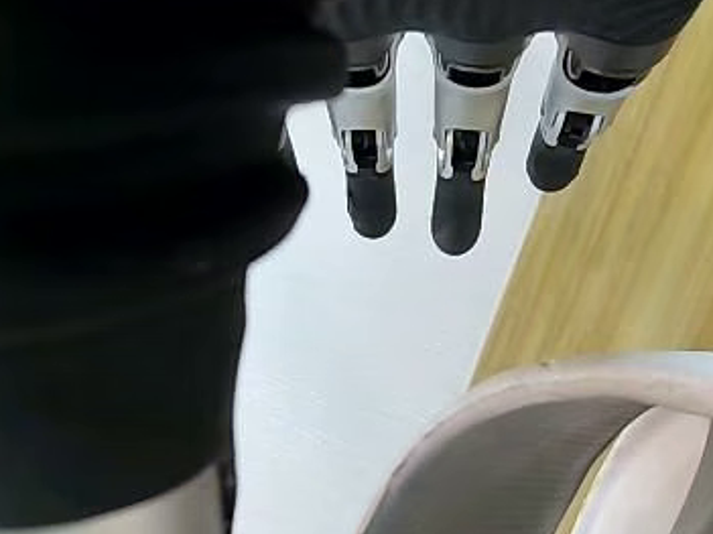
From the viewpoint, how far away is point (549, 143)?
147 mm

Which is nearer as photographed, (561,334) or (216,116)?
(216,116)

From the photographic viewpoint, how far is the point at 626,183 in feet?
0.63

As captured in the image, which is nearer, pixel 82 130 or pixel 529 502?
pixel 82 130

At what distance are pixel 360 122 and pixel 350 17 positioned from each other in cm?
6.8

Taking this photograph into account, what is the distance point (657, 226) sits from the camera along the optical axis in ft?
0.62

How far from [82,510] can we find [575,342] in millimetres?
174

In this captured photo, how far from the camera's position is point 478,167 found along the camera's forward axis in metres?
0.15

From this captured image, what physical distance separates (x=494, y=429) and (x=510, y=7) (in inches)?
1.96

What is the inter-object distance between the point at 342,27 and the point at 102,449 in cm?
4.8

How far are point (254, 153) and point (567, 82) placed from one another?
86mm

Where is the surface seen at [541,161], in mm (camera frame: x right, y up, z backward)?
(49, 28, -157)

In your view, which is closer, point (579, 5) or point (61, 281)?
point (61, 281)

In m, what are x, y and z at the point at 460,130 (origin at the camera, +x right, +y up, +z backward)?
(0.024, 0.032, -0.142)

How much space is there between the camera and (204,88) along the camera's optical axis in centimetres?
4.8

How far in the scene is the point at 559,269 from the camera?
0.20 m

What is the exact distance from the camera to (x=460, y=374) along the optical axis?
0.27 m

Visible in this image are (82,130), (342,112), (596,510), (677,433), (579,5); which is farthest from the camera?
(596,510)

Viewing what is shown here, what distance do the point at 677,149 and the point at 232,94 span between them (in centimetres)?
17.7

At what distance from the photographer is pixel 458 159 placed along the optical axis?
0.15 meters

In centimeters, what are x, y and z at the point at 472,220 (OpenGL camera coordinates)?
(3.2, 1.3, -16.8)

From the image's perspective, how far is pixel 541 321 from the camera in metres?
0.21

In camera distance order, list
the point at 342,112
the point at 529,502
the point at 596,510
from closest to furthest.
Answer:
the point at 529,502, the point at 342,112, the point at 596,510
